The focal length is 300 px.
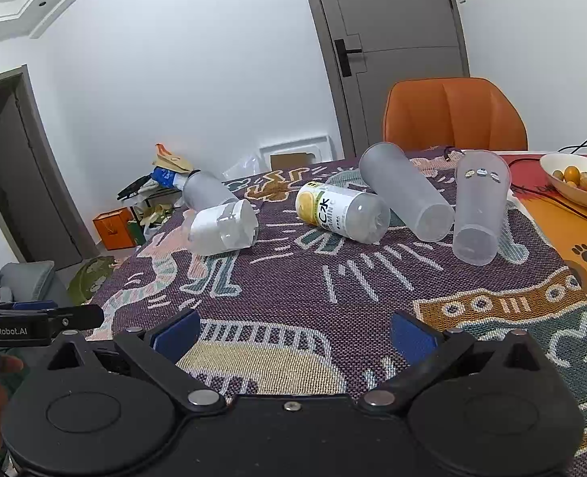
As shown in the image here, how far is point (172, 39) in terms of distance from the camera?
154.9 centimetres

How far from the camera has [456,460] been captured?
0.111 feet

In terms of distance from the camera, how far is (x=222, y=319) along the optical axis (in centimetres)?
31.7

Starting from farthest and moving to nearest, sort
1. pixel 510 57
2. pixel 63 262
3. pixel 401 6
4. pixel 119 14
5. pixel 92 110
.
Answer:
pixel 63 262 → pixel 92 110 → pixel 119 14 → pixel 401 6 → pixel 510 57

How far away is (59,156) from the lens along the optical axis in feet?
6.77

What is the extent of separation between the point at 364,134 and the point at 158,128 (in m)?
1.43

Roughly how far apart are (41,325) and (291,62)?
1.83 m

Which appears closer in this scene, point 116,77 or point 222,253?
point 222,253

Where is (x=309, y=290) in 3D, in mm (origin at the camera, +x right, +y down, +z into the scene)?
(17, 57, 328)

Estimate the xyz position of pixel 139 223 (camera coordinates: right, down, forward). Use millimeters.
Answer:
(-1198, -121, 2109)

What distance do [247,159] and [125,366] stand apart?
1843 mm

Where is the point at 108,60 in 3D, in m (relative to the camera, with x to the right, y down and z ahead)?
(-1.385, -1.340, 1.629)

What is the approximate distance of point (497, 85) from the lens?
3.570 ft

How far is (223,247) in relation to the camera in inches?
16.33

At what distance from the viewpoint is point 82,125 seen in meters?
1.93

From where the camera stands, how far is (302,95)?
5.505 feet

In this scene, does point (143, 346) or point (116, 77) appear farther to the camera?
point (116, 77)

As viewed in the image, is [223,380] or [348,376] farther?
[223,380]

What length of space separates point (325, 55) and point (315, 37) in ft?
0.44

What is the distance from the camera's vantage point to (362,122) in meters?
1.69

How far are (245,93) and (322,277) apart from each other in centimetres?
171.3

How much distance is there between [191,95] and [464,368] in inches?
82.29

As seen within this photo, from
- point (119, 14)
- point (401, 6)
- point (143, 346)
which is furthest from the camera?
point (119, 14)
